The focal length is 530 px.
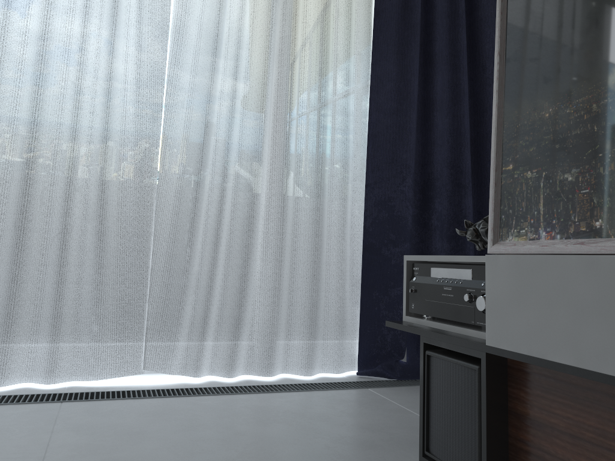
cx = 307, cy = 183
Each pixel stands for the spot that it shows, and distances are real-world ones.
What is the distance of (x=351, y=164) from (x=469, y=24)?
1026 mm

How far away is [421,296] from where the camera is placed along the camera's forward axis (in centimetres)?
145

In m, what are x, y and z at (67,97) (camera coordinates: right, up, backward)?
(-0.91, 0.33, -2.02)

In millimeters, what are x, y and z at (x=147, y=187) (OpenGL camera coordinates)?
(-620, -17, -2054)

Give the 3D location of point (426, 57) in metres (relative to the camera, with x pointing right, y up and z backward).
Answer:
(0.58, 0.62, -2.60)

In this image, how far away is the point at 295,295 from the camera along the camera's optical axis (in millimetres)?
2239

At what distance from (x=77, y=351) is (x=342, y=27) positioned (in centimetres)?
175

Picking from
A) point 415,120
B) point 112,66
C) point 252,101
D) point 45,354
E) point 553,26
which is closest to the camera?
point 553,26

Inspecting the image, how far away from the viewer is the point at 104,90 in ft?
6.62

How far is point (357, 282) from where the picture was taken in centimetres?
235

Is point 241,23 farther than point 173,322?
Yes

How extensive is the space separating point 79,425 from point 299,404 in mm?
679

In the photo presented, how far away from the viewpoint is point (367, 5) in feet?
8.18

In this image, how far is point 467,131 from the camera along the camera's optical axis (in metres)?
2.54

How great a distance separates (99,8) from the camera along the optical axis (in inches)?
82.8

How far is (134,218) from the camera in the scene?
2031 millimetres

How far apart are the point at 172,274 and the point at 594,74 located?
1614 millimetres

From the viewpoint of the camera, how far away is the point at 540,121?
1.05 m

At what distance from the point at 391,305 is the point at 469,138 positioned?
88 centimetres

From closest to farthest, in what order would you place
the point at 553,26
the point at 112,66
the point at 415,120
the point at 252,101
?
the point at 553,26 → the point at 112,66 → the point at 252,101 → the point at 415,120

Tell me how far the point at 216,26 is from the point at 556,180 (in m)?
1.58

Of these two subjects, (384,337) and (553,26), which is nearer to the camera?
(553,26)

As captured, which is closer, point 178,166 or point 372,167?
point 178,166
